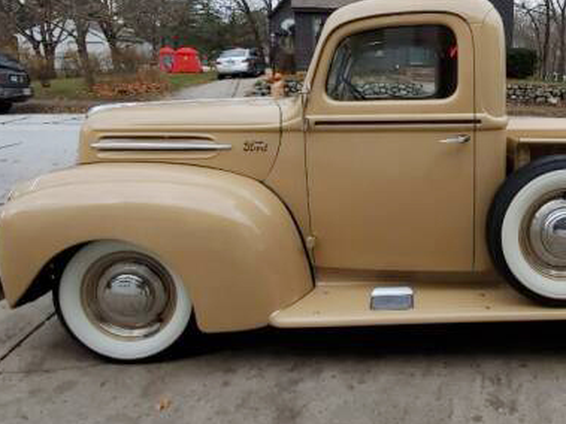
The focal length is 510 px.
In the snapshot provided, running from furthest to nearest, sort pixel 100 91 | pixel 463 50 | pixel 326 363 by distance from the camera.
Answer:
pixel 100 91
pixel 326 363
pixel 463 50

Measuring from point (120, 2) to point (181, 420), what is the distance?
19381 mm

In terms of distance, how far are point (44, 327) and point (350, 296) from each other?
6.27 feet

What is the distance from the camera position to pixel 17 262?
295 cm

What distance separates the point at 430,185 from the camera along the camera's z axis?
2598mm

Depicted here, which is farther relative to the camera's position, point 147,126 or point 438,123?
point 147,126

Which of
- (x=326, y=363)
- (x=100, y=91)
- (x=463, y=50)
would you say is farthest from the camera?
(x=100, y=91)

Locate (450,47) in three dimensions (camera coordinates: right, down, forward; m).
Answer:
(0.87, -0.86, 2.44)

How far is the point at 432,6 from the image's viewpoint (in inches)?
96.0

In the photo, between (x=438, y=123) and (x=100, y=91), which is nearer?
(x=438, y=123)

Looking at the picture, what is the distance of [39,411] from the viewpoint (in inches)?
110

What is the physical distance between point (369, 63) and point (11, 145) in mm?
8121

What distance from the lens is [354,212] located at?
9.06 ft

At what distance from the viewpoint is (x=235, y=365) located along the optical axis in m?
2.93

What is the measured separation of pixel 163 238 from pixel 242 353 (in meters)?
0.82

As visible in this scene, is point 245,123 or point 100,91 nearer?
point 245,123

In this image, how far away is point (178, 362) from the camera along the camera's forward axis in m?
3.04

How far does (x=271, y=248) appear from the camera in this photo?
2662 millimetres

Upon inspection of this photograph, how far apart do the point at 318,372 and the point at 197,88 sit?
17.1 metres

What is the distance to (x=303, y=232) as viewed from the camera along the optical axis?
2873 mm

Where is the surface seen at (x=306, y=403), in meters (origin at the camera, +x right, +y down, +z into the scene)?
(0.14, 0.86, 2.56)

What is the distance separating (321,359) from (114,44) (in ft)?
56.6

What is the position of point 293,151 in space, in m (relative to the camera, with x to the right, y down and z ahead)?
(0.07, -0.33, 2.77)
